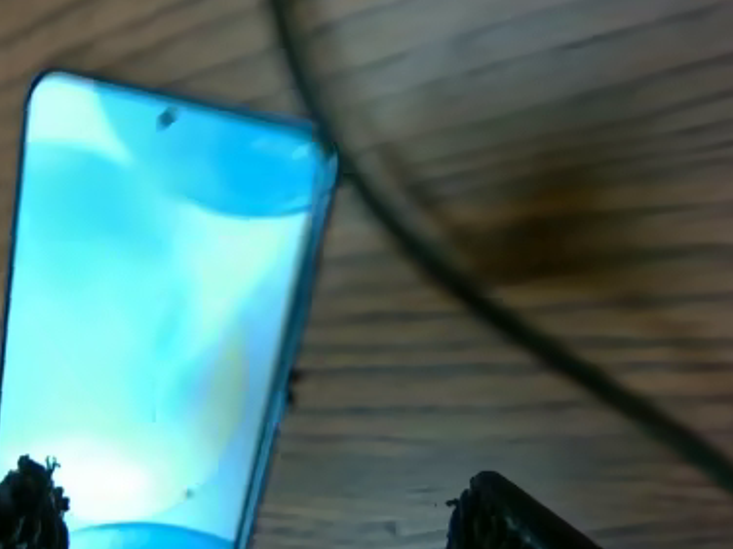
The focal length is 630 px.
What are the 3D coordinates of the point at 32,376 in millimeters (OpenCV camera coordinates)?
(-86, 26, 152)

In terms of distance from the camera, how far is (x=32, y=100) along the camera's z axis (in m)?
0.136

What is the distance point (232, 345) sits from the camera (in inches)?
5.51

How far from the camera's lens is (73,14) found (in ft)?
0.451

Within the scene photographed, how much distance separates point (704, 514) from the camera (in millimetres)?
140

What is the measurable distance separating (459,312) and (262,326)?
42 mm

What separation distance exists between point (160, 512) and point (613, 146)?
0.433 ft

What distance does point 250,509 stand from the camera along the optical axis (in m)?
0.152

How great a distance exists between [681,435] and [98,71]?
0.148 meters

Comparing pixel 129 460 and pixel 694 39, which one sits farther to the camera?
pixel 129 460

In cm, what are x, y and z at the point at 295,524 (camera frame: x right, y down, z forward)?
(-1.8, 6.3, 15.7)

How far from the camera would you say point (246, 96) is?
0.445 ft

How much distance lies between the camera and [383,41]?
0.425 feet

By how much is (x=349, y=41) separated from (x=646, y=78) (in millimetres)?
56

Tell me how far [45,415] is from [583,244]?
0.134 metres

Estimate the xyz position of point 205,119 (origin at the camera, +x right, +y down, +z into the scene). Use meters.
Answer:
(-0.034, -0.033, 0.131)

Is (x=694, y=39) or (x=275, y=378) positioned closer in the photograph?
(x=694, y=39)

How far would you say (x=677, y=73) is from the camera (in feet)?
0.405

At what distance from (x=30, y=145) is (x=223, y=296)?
5.9 cm

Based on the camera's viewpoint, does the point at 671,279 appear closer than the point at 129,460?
Yes

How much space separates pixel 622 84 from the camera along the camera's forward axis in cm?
12.5
